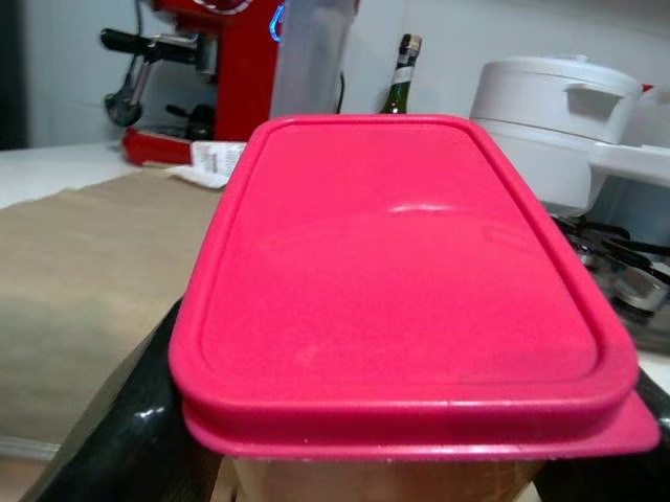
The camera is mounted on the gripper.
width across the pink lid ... 61 millimeters
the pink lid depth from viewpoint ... 66 millimeters
